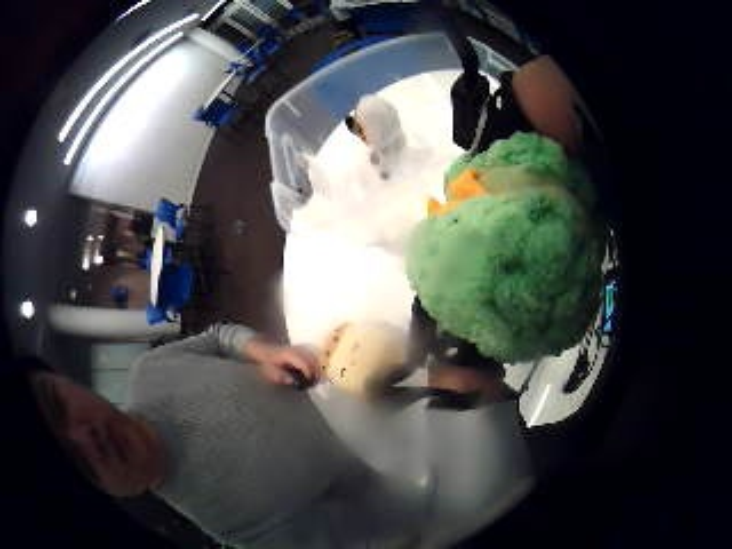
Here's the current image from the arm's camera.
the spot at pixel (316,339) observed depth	34.3 cm
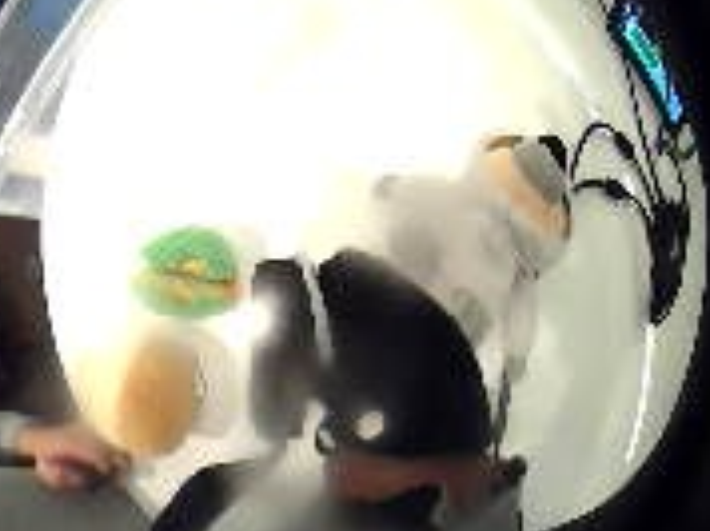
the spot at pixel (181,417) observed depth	22.5 cm
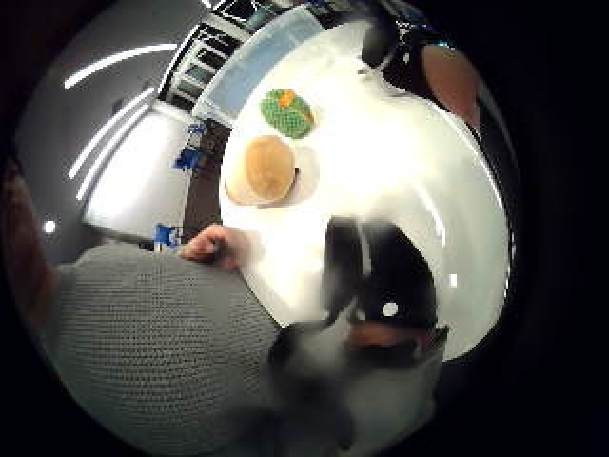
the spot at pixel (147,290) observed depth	13.8 cm
